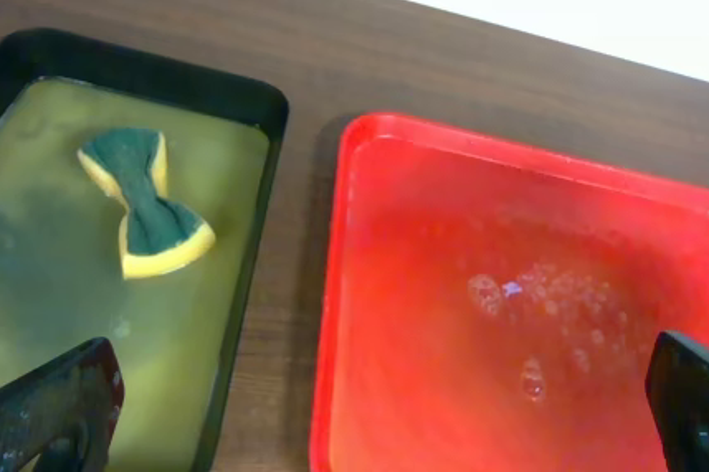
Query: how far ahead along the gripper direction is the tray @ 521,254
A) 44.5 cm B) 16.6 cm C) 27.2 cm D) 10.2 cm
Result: C
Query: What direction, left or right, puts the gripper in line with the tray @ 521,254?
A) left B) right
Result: B
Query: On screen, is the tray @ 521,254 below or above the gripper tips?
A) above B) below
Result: A
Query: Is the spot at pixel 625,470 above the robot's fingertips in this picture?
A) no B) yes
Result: A
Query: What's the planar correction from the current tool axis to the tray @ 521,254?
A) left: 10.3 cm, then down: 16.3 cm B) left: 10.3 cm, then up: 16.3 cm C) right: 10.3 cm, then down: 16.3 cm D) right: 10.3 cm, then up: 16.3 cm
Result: C
